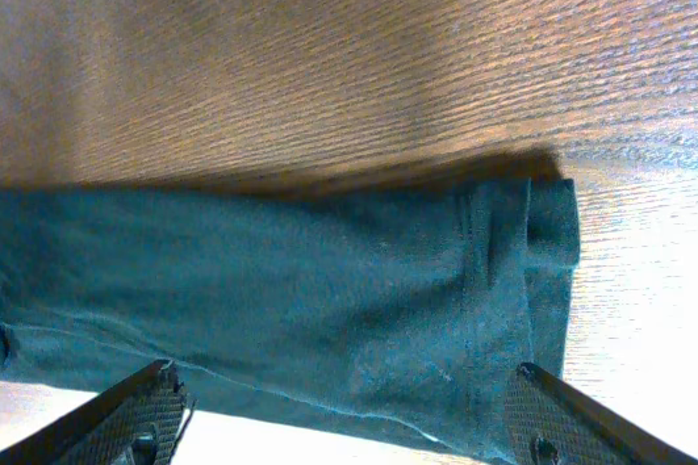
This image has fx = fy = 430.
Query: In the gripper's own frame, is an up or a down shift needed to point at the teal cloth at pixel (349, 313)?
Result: down
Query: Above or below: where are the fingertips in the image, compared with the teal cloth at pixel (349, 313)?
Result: below
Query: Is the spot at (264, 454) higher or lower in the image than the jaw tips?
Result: lower
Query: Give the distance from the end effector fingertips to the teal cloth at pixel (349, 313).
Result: 0.097 m
